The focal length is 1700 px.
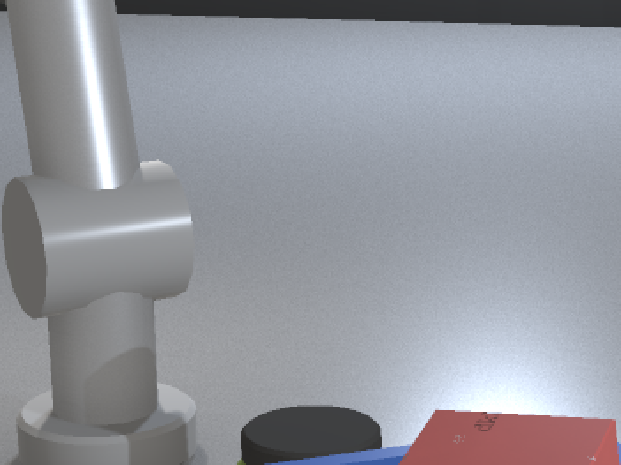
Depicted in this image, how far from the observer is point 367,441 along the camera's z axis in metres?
0.811

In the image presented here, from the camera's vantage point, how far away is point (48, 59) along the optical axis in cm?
113.7

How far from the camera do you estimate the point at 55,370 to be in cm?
117.4

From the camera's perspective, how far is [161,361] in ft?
4.617

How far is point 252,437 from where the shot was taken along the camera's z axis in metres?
0.819

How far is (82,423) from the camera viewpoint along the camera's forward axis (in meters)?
1.167

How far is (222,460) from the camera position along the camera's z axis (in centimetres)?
119.1

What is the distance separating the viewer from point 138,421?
46.07 inches
